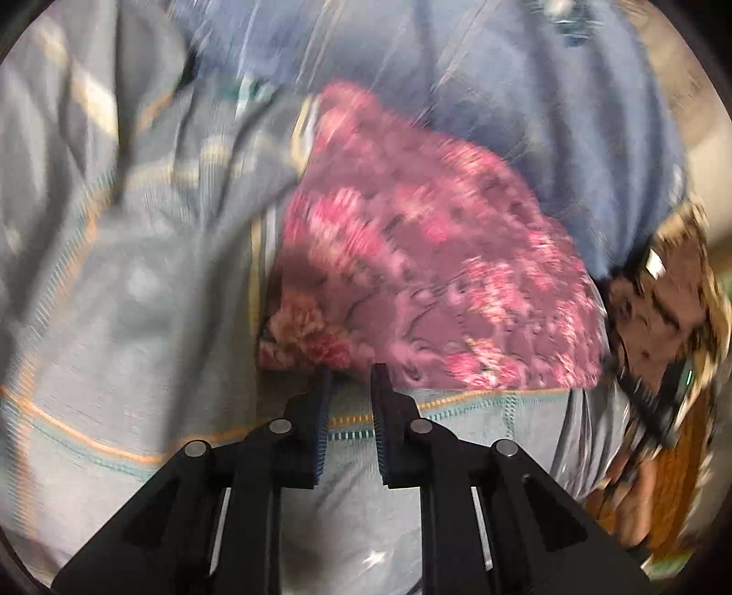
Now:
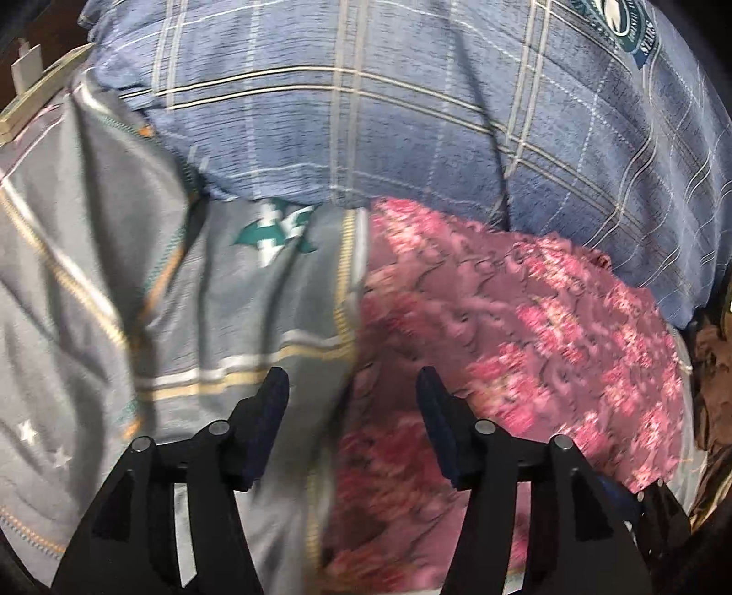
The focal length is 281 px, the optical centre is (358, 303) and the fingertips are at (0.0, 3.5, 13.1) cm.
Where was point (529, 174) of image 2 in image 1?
[453, 91]
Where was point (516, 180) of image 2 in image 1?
[441, 95]
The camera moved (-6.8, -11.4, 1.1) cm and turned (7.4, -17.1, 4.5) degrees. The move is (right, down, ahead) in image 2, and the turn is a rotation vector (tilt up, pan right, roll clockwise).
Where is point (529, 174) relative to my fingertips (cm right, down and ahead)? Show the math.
Match in image 1: (453, 91)
Lens distortion: too large to triangulate
Estimated depth: about 19.7 cm
Right of the camera: about 15.3 cm
Down from the camera: about -11.5 cm
From the fingertips = (right, down, depth) - fingertips = (15.3, -11.5, 19.7) - (0.0, 3.5, 13.1) = (15.3, -15.0, 6.6) cm
Would the fingertips close on that exact spot? no
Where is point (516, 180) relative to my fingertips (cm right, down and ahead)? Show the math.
Match in image 1: (441, 95)
Lens distortion: too large to triangulate
Estimated depth: about 20.3 cm
Right of the camera: about 14.1 cm
Down from the camera: about -10.9 cm
From the fingertips = (right, down, depth) - fingertips = (14.1, -10.9, 20.3) - (0.0, 3.5, 13.1) = (14.1, -14.4, 7.2) cm
Would the fingertips close on that exact spot? no
